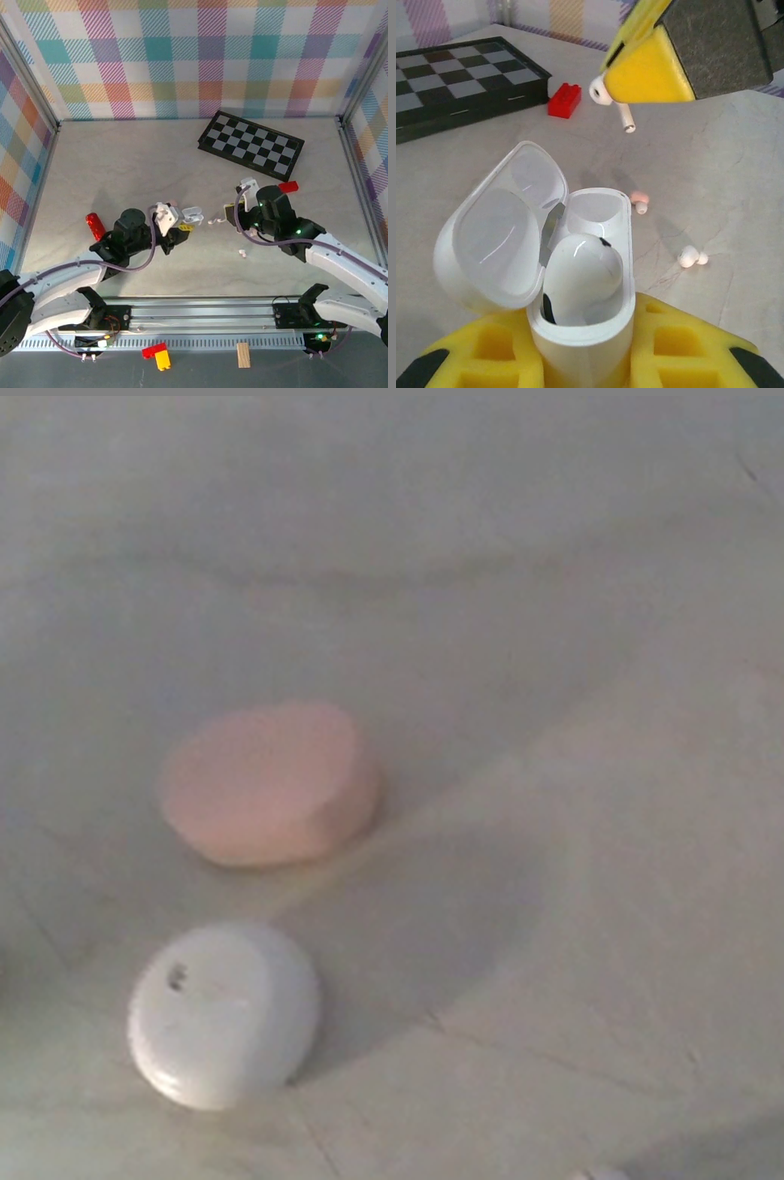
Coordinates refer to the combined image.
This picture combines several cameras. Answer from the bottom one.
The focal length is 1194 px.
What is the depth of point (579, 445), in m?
0.38
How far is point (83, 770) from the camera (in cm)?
37.4
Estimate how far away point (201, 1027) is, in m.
0.29
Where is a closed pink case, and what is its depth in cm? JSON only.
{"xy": [267, 782], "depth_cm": 31.7}
